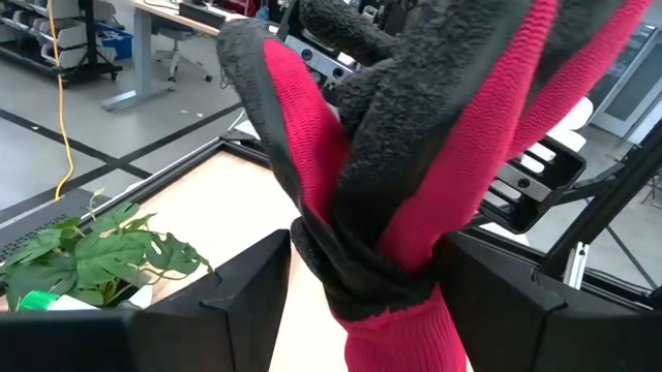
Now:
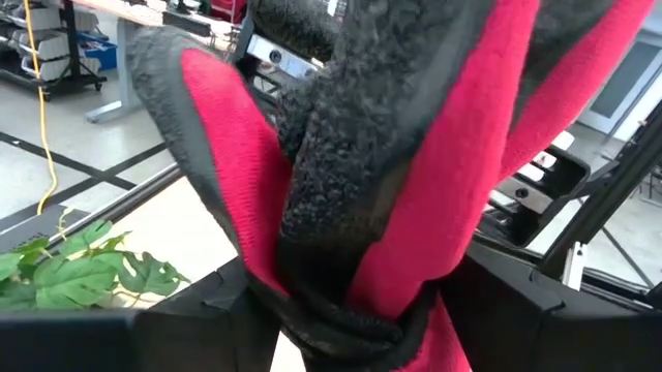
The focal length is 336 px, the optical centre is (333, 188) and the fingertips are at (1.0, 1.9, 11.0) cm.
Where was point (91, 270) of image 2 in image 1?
[124, 245]
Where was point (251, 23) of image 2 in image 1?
[287, 24]
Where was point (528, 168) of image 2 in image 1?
[530, 161]
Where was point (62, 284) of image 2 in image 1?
[98, 257]
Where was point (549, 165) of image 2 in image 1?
[550, 159]
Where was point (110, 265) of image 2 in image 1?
[139, 242]
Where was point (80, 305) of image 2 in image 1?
[114, 277]
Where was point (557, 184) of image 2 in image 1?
[555, 176]
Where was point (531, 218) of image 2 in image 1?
[531, 207]
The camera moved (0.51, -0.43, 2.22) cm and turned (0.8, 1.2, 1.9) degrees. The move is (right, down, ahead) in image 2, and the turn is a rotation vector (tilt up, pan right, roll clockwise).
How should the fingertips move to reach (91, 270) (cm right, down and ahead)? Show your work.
In image 1: (124, 245)
Lens distortion: small
Without the rotation = (124, 245) rotated by (-0.8, -1.2, -1.9) degrees = (116, 258)
Parallax in x = 116 - 91 = 25 px
Pixels from centre = 116 - 333 = -217 px
Depth = (focal length * move right - pixels from centre * move ahead) / parallax = (336 * 0.51 - (-217) * 2.22) / 25 = (171.36 - (-481.74)) / 25 = 653.1 / 25 = 26.1 cm
Right of the camera ~ -19.1 cm
Down from the camera ~ 6.4 cm
From the fingertips = (right, down, depth) - fingertips = (-19.1, 6.4, 26.1) - (1.0, 1.9, 11.0) = (-20.1, 4.5, 15.1) cm
Is that point where the fingertips would close? no
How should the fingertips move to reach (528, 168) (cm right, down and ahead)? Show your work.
In image 1: (530, 161)
Lens distortion: small
Without the rotation = (530, 161) rotated by (-0.8, -1.2, -1.9) degrees = (520, 160)
Parallax in x = 520 - 528 = -8 px, too small to triangulate
Depth ~ 17.7 cm
Right of the camera = (x - centre x) * depth / focal length = (528 - 333) * 17.7 / 336 = 10.3 cm
Down from the camera = (y - centre y) * depth / focal length = (168 - 188) * 17.7 / 336 = -1.1 cm
From the fingertips = (right, down, depth) - fingertips = (10.3, -1.1, 17.7) - (1.0, 1.9, 11.0) = (9.3, -3.0, 6.7) cm
Is that point where the fingertips would close? no
